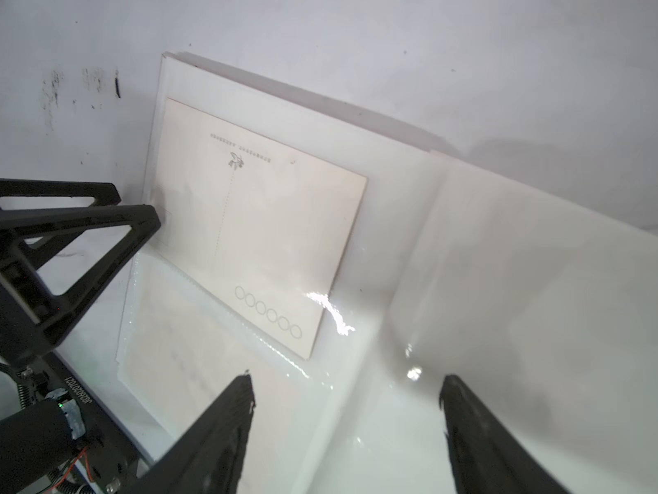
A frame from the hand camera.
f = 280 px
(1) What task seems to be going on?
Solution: Handling postcards in a clear-sleeved album
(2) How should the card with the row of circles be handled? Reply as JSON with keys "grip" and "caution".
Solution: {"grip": "hold lightly by the edges", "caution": "avoid bending or creasing it"}
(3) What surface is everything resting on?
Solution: It is resting on a plain, pale surface with a few dark marks.
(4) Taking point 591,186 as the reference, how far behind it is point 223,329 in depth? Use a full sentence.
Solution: With point 591,186 set to zero depth, point 223,329 sits at 8.7 centimeters.
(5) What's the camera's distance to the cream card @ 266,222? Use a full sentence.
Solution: As far as I can tell, the cream card @ 266,222 is 15.1 centimeters from the camera.
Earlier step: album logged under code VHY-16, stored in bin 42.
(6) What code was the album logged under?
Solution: VHY-16
